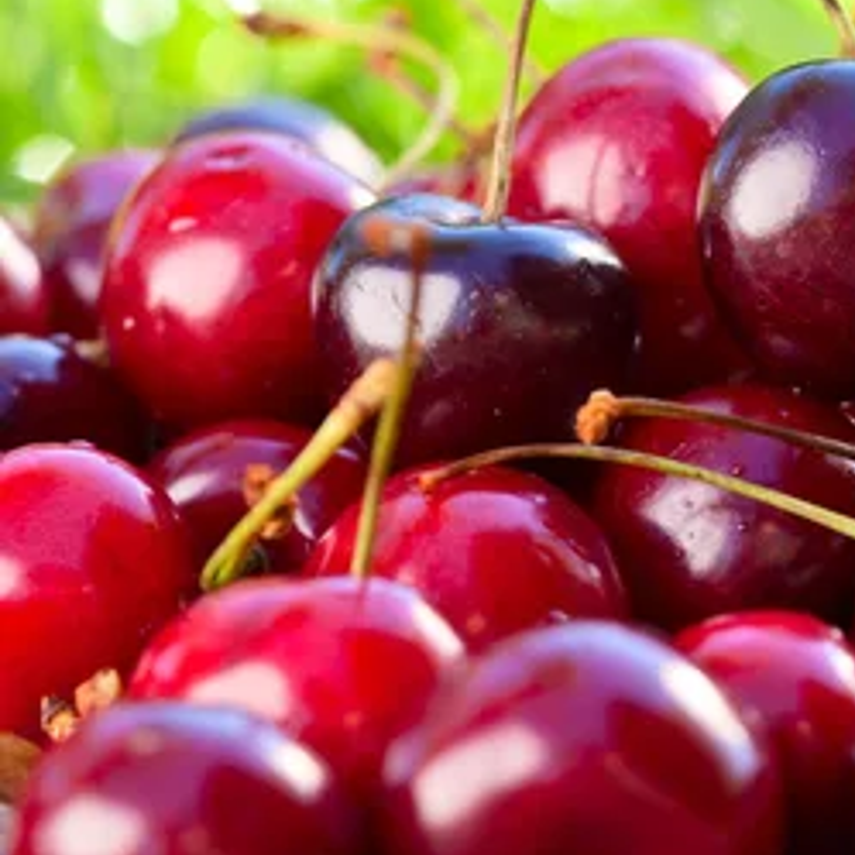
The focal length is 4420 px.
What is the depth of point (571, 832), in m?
0.25
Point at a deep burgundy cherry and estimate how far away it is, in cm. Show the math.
Location: (585, 808)
Edge pixels: (389, 770), (777, 849)
Span in pixels = √((777 − 389)² + (849 − 770)²) = 396 px
Real span ≈ 2.2 cm
Distance from the camera = focal length × real span / span in pixels = 4420 × 2.2 / 396 = 24.6 cm
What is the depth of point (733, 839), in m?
0.25
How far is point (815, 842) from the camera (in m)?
0.27
